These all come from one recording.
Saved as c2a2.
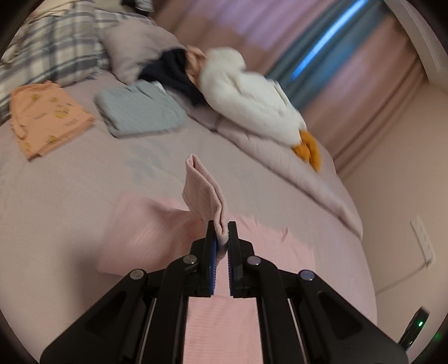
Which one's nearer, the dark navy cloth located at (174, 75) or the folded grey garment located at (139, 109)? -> folded grey garment
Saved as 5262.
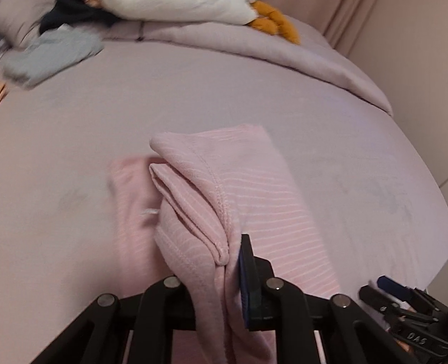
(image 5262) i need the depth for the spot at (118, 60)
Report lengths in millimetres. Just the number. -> 397
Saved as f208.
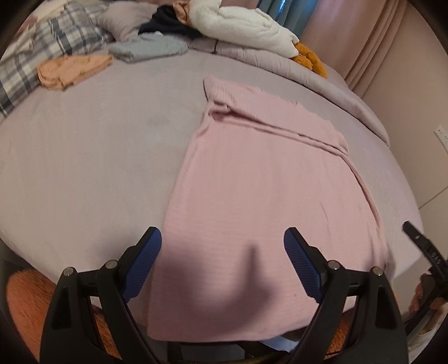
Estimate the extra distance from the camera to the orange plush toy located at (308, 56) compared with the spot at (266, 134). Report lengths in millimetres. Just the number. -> 363
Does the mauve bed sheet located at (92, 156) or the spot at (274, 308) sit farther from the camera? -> mauve bed sheet located at (92, 156)
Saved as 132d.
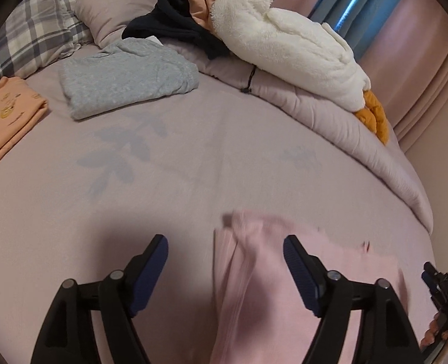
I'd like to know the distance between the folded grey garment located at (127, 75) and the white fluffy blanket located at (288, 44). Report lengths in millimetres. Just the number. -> 282
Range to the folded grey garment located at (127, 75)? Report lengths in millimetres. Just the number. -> 226
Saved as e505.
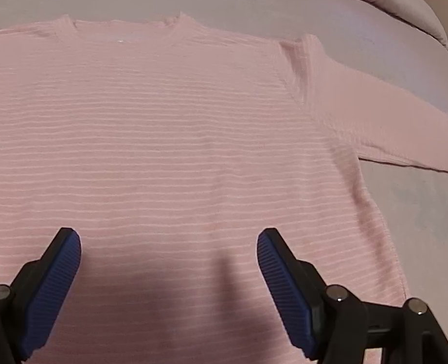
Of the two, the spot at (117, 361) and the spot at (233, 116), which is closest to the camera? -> spot at (117, 361)
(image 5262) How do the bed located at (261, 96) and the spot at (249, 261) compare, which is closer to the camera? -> spot at (249, 261)
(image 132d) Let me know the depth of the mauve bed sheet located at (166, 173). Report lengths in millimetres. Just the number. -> 188
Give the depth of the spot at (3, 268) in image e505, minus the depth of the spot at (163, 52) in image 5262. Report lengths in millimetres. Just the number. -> -345
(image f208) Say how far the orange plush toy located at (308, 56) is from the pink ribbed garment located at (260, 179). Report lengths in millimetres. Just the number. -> 869
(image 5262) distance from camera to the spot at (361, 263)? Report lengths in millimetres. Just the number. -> 238
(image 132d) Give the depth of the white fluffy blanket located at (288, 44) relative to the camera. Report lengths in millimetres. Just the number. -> 260
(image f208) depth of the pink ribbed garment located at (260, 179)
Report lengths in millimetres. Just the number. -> 204
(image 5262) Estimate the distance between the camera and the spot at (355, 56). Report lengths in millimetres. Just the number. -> 1266
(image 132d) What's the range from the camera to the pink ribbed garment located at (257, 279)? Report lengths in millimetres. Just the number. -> 139
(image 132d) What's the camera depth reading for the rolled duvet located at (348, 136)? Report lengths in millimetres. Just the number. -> 373
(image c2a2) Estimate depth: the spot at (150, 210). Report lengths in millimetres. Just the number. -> 268
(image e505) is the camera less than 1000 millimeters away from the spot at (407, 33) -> Yes
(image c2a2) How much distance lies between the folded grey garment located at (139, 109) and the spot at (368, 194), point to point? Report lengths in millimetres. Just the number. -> 1753
